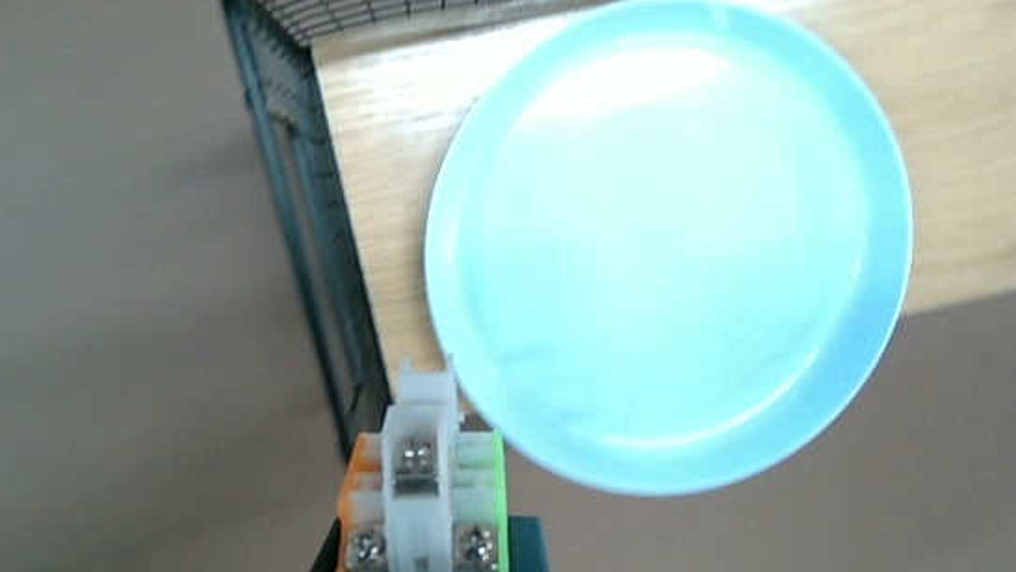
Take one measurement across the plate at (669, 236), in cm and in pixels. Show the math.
Physical span ≈ 18.6 cm
Opposite edges: (501, 77), (838, 413)
Span in the image = √((838 − 501)² + (413 − 77)²) = 476 px
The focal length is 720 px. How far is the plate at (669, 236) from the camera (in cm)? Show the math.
Depth = focal length × physical span ÷ span in the image = 720 × 18.6 ÷ 476 = 28.1 cm
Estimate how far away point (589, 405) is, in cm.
29.3
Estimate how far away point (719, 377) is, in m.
0.293
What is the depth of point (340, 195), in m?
0.270
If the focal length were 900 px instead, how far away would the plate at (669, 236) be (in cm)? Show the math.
Depth = focal length × physical span ÷ span in the image = 900 × 18.6 ÷ 476 = 35.2 cm
